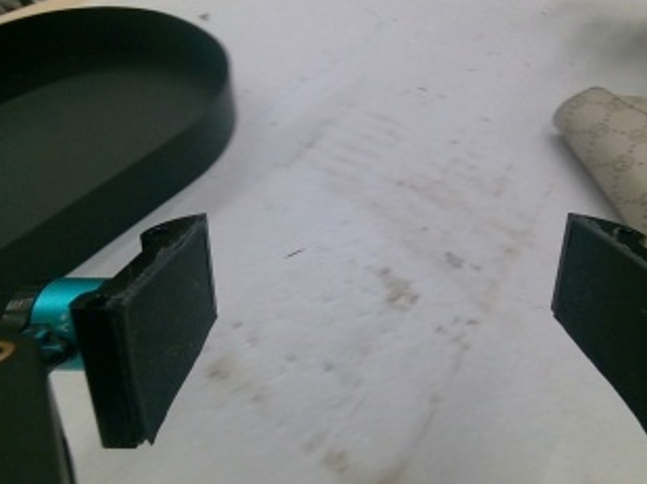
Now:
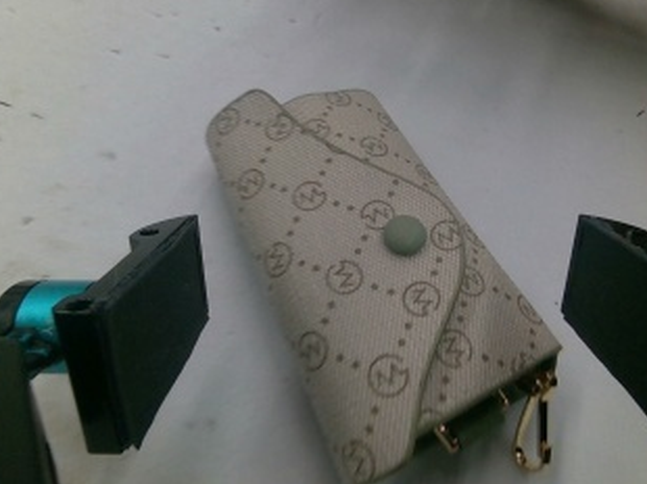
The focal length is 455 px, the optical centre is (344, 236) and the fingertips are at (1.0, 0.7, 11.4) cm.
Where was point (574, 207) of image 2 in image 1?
out of view
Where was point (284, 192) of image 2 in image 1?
[623, 134]
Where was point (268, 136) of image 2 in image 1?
[607, 109]
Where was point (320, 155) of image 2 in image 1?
[642, 119]
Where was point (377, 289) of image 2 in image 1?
out of view
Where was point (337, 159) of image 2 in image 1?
out of view
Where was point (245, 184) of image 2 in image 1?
[595, 130]
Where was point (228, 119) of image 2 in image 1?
[577, 101]
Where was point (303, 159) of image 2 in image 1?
[632, 120]
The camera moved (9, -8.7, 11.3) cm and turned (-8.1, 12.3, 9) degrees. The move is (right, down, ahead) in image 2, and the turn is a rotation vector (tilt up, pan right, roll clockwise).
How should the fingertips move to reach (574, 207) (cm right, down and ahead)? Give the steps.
In image 1: out of view, so can't triangulate
Estimated depth ≈ 16.3 cm
Right of the camera = (x − centre x) × depth ÷ focal length = (574 − 344) × 16.3 ÷ 455 = 8.2 cm
Down from the camera = (y − centre y) × depth ÷ focal length = (207 − 236) × 16.3 ÷ 455 = -1.0 cm
Offset = (right, down, depth) − fingertips = (8.2, -1.0, 16.3) − (1.0, 0.7, 11.4) = (7.2, -1.7, 4.9) cm
Between the fingers? no
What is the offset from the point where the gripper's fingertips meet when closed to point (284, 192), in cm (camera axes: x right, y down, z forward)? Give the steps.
In image 1: (623, 134)
Lens distortion: small
Corrected for the turn = (623, 134) rotated by (8.1, -12.3, -9) degrees = (490, 44)
Parallax in x = 490 − 284 = 206 px
Pixels from centre = 490 − 344 = 146 px
Depth = (focal length × move right − pixels from centre × move ahead) ÷ parallax = (455 × 9 − 146 × 11.3) ÷ 206 = (4095 − 1649.8) ÷ 206 = 2445.2 ÷ 206 = 11.9 cm
Right of the camera = (x − centre x) × depth ÷ focal length = (284 − 344) × 11.9 ÷ 455 = -1.6 cm
Down from the camera = (y − centre y) × depth ÷ focal length = (192 − 236) × 11.9 ÷ 455 = -1.2 cm
Offset = (right, down, depth) − fingertips = (-1.6, -1.2, 11.9) − (1.0, 0.7, 11.4) = (-2.6, -1.9, 0.5) cm
Between the fingers? maybe
